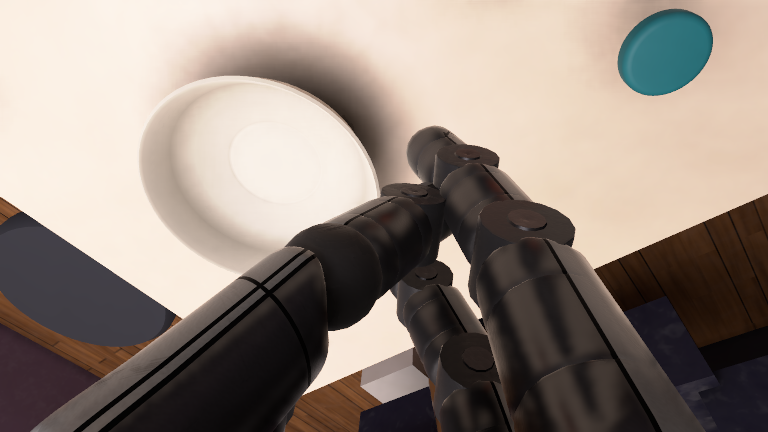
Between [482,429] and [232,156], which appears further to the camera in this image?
[232,156]

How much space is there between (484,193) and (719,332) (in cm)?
213.7

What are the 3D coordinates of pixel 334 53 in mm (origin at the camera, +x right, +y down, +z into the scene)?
(-34, -110, 297)

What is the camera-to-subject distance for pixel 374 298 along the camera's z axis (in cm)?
7.6

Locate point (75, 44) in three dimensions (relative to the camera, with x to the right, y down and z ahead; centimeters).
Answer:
(-21.4, -11.9, 30.5)

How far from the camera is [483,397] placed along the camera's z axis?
0.297 ft

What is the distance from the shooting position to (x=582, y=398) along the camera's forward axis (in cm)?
4.9

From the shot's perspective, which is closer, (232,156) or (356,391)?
(232,156)

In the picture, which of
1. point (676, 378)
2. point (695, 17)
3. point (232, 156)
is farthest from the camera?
point (676, 378)

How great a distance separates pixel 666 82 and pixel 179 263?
41.6 cm

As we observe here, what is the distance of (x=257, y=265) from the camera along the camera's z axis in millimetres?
69

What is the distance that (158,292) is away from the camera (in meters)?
0.453

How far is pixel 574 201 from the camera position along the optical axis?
35.4 cm

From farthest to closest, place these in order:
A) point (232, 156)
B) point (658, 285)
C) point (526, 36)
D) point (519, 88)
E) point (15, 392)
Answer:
point (15, 392) → point (658, 285) → point (232, 156) → point (519, 88) → point (526, 36)

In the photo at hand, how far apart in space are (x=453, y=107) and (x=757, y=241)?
165.8 centimetres

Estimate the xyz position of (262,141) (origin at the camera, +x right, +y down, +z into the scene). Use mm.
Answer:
(-92, -56, 333)

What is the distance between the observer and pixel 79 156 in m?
0.360

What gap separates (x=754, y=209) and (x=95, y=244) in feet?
5.704

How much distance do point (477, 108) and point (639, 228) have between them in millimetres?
178

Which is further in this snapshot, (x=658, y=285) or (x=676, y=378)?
(x=658, y=285)

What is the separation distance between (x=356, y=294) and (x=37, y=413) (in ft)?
8.448

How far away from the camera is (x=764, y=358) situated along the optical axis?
0.819 metres

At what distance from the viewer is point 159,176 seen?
1.046 feet
